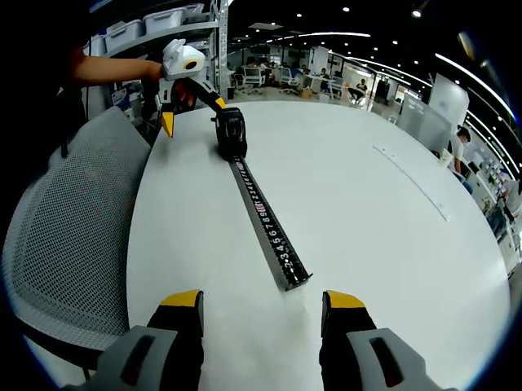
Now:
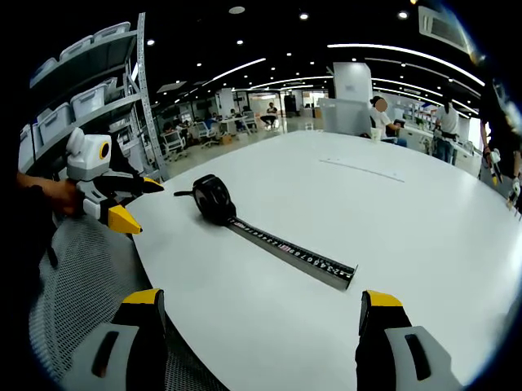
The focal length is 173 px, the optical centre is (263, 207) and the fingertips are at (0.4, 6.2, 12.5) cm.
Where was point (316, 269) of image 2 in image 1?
[270, 247]
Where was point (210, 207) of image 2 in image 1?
[221, 137]
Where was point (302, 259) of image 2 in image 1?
[265, 228]
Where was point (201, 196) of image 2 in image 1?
[217, 125]
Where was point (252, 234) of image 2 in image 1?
[243, 179]
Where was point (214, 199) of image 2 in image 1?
[225, 131]
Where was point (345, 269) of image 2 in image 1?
[298, 269]
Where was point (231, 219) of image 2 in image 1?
[237, 157]
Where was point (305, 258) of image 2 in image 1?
[269, 229]
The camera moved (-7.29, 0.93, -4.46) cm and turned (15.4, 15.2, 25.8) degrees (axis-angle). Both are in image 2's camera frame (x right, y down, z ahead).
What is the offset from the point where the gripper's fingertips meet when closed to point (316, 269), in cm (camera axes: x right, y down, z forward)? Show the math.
Match in image 1: (270, 247)
Lens distortion: small
With the camera's turn undone = (270, 247) rotated by (-15.4, -15.2, -25.8) degrees = (253, 303)
Disparity in x = 253 - 316 = -63 px
Pixels from centre = 253 - 263 = -10 px
Depth = (focal length · move right - pixels from centre · move ahead) / disparity = (173 · (-7.29) - (-10) · (-4.46)) / (-63) = (-1261.17 - 44.6) / (-63) = -1305.77 / (-63) = 20.7 cm
Right of the camera ≈ 6.8 cm
Down from the camera ≈ 8.0 cm
Offset = (right, down, depth) - fingertips = (6.8, 8.0, 20.7) - (0.4, 6.2, 12.5) = (6.4, 1.8, 8.2) cm
Between the fingers? no
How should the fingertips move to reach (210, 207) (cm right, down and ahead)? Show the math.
Match in image 1: (221, 137)
Lens distortion: small
With the camera's turn undone = (221, 137) rotated by (-15.4, -15.2, -25.8) degrees = (154, 217)
Disparity in x = 154 - 210 = -56 px
Pixels from centre = 154 - 263 = -109 px
Depth = (focal length · move right - pixels from centre · move ahead) / disparity = (173 · (-7.29) - (-109) · (-4.46)) / (-56) = (-1261.17 - 486.14) / (-56) = -1747.31 / (-56) = 31.2 cm
Right of the camera ≈ -9.8 cm
Down from the camera ≈ 0.0 cm
Offset = (right, down, depth) - fingertips = (-9.8, 0.0, 31.2) - (0.4, 6.2, 12.5) = (-10.2, -6.2, 18.7) cm
Between the fingers? no
